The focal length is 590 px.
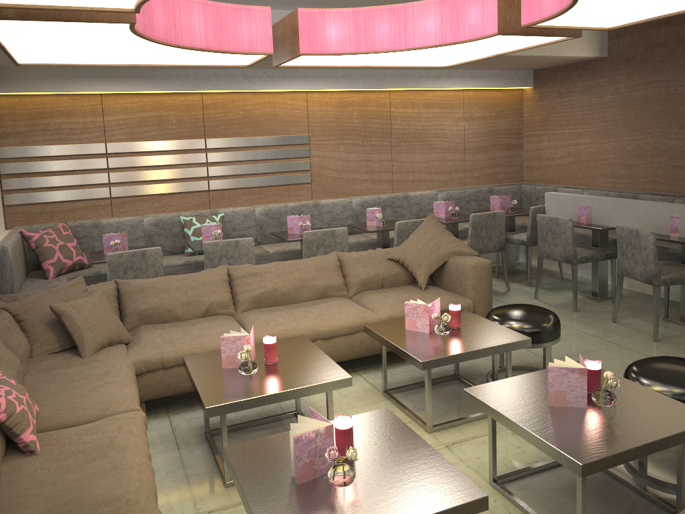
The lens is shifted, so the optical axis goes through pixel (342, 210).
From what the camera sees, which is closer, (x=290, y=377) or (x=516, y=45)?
(x=290, y=377)

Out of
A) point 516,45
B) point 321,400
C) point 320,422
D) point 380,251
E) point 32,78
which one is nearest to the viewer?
point 320,422

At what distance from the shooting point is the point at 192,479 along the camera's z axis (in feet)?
8.66

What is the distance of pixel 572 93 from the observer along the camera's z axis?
646 cm

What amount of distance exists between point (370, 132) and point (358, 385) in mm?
3465

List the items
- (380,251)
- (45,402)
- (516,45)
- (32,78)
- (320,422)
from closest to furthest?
(320,422) → (45,402) → (516,45) → (380,251) → (32,78)

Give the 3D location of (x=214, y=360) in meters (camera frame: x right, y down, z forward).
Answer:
(-0.64, 0.75, 2.95)

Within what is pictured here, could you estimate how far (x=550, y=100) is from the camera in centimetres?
678

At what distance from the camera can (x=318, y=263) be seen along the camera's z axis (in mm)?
4085

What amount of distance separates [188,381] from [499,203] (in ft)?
12.8

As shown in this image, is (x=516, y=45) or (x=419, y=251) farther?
(x=419, y=251)

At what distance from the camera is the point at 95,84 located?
517 cm

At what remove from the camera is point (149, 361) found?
3141 mm

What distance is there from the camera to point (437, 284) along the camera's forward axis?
4.31m

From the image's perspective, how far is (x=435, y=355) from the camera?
2.88m

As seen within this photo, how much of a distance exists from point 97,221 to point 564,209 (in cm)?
422

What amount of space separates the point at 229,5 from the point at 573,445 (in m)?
2.30

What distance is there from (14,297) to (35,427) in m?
1.41

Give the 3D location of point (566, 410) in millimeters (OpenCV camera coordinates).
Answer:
(854, 764, 2257)

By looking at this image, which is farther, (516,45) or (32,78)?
(32,78)

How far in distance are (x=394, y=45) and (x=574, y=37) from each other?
84 centimetres

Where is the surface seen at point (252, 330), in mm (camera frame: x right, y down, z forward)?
(-445, 592, 2924)

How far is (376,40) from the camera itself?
295cm
